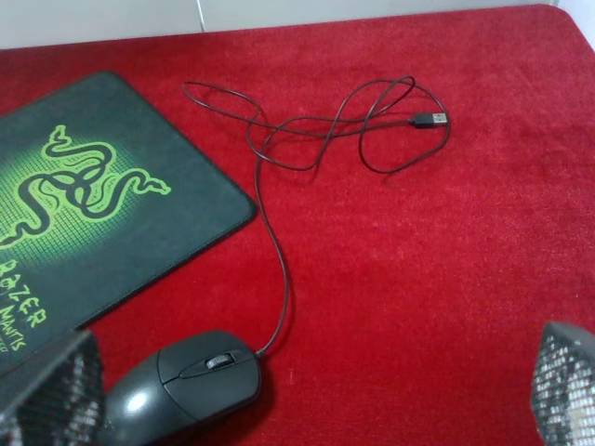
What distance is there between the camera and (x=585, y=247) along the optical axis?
16.99 inches

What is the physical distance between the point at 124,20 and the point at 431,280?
1.465 ft

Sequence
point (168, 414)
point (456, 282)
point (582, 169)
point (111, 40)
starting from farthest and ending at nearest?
point (111, 40) > point (582, 169) > point (456, 282) > point (168, 414)

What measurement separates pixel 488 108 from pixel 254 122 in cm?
22.3

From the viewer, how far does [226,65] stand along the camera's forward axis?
60.1 cm

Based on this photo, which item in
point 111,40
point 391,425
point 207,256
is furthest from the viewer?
point 111,40

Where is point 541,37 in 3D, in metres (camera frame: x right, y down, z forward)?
(0.261, -0.201, 0.601)

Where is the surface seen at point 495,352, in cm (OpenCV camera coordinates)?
(13.5, 8.5, 38.0)

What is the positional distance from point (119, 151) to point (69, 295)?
0.154 metres

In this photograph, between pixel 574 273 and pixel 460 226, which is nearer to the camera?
pixel 574 273

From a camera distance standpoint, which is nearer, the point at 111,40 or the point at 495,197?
the point at 495,197

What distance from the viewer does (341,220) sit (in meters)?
0.459

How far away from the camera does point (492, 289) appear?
41.2 centimetres

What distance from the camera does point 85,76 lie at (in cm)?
59.9

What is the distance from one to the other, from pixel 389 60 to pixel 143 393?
41.9cm

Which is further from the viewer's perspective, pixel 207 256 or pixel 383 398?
pixel 207 256

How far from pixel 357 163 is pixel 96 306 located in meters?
0.248

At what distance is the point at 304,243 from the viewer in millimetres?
446

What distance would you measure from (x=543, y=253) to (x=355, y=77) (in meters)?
0.260

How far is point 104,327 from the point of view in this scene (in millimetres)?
410

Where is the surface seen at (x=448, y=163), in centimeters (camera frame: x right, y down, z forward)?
(13.4, -5.6, 49.4)

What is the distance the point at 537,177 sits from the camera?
47.8cm

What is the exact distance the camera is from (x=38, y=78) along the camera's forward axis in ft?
1.975
